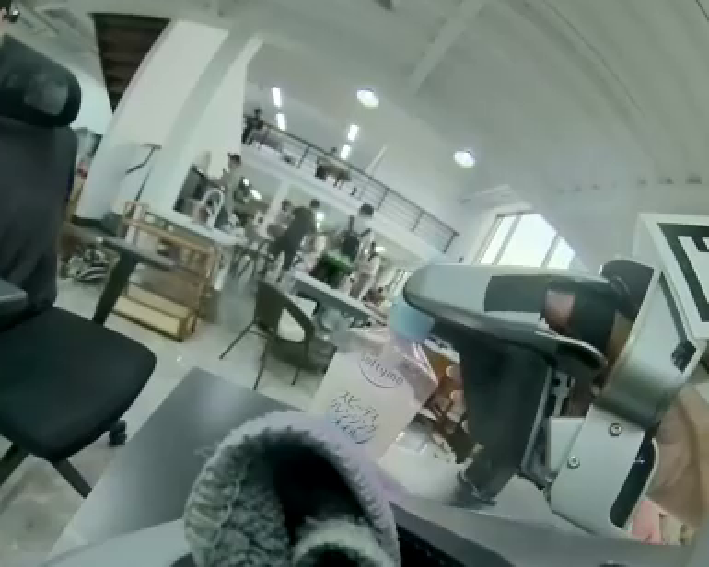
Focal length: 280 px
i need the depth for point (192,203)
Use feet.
roughly 8.9 ft
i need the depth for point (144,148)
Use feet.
roughly 8.1 ft
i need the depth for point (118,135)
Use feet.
roughly 7.3 ft
